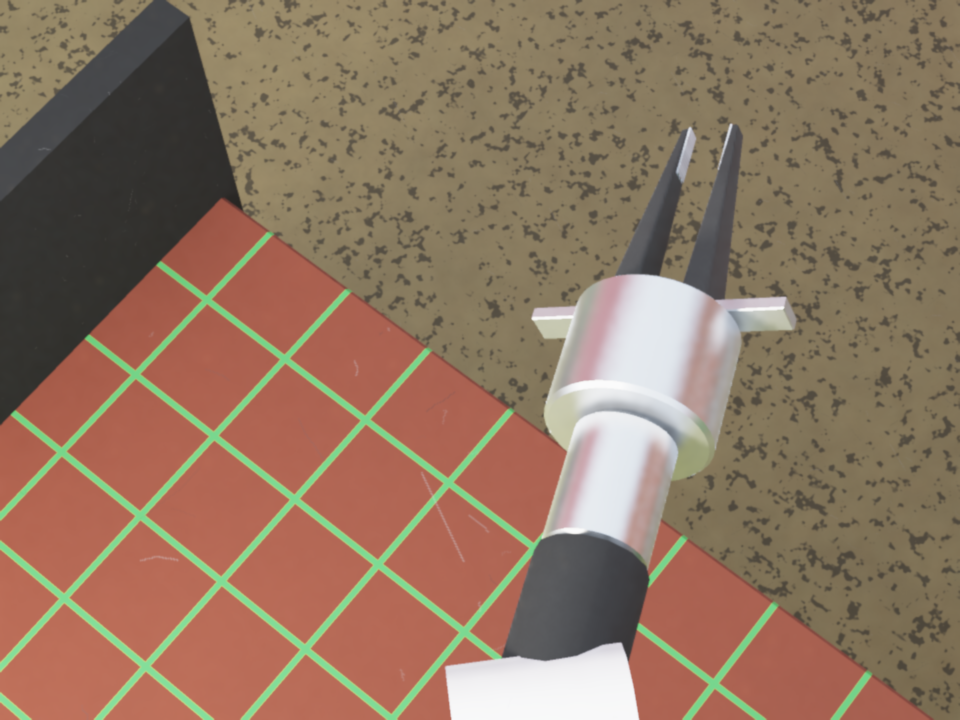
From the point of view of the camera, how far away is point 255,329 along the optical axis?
100.9cm

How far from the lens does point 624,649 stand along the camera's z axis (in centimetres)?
67.3

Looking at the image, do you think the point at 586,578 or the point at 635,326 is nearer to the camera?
the point at 586,578

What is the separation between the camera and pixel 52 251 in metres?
0.925

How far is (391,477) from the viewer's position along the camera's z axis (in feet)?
3.193

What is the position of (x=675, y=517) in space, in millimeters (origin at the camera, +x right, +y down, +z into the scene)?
(178, 143, 1715)

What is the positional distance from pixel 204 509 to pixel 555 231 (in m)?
0.917

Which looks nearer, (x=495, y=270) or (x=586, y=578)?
(x=586, y=578)

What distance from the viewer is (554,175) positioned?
6.109 feet

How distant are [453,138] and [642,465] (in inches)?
47.55

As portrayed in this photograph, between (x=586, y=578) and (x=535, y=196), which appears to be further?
(x=535, y=196)

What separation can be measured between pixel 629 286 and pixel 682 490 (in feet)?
3.314

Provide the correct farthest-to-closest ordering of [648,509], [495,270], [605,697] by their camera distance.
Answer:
[495,270]
[648,509]
[605,697]

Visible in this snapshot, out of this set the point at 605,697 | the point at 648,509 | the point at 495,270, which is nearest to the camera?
the point at 605,697

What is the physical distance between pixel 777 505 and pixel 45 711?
3.044ft

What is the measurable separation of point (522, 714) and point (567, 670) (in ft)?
0.076

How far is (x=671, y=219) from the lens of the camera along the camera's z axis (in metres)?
0.802

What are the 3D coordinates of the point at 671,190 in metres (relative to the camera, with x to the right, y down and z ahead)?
(0.081, -0.072, 0.803)

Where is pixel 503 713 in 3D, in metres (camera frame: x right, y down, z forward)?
(0.008, 0.120, 0.640)

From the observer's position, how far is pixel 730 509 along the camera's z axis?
171.7cm

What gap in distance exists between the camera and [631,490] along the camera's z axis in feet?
2.291

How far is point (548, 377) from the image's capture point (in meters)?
1.774

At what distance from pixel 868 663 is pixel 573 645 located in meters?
1.056
